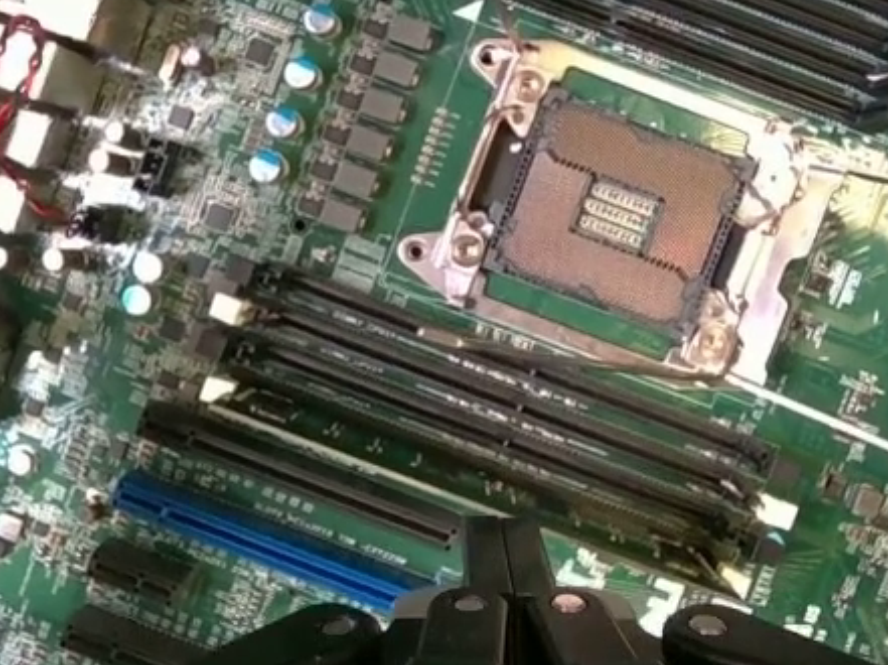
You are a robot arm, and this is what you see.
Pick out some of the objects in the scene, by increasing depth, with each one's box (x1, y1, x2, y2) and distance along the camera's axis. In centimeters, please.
1. silver cylindrical capacitor: [89, 147, 141, 177], 20.6 cm
2. silver cylindrical capacitor: [302, 2, 342, 40], 20.7 cm
3. blue PCIe slot: [113, 472, 429, 613], 20.9 cm
4. black PCIe slot: [274, 310, 761, 502], 20.9 cm
5. black PCIe slot: [137, 401, 459, 546], 20.9 cm
6. black RAM slot: [87, 538, 193, 605], 21.1 cm
7. metal CPU socket: [487, 95, 753, 332], 21.4 cm
8. black PCIe slot: [262, 341, 753, 534], 21.4 cm
9. black PCIe slot: [256, 268, 773, 472], 21.4 cm

